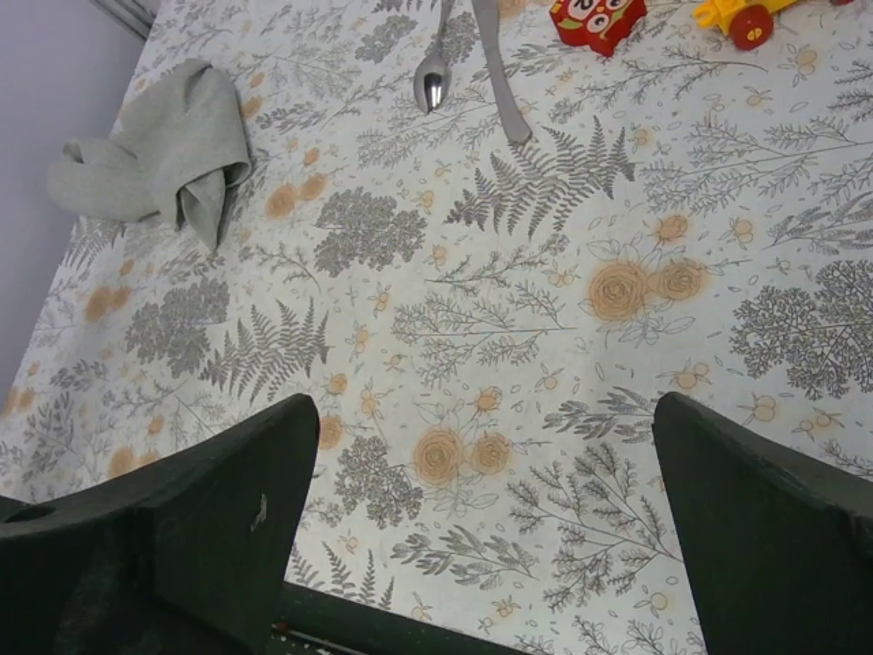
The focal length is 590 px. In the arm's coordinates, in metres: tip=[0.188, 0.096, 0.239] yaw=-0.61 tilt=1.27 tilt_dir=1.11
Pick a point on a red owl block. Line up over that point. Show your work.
Red owl block: at (592, 30)
Where the gripper would land: (667, 490)
Gap right in the picture: about -0.015 m
Gap up in the picture: about 0.352 m
Picture right, in the arm's axes = (cos(yaw), sin(yaw)) = (cos(-0.61), sin(-0.61)) = (0.820, -0.573)
Picture up, in the arm's axes = (-sin(yaw), cos(yaw)) = (0.573, 0.820)
Move = gap right * picture right + gap up * picture up = -0.015 * (0.820, -0.573) + 0.352 * (0.573, 0.820) = (0.189, 0.297) m
Goal = tip + move = (0.188, 0.096) + (0.189, 0.297) = (0.377, 0.393) m
Length of the move = sqrt(0.189^2 + 0.297^2) = 0.352 m
Lined up before the move (within 0.02 m)? 0.352 >= 0.02, so no
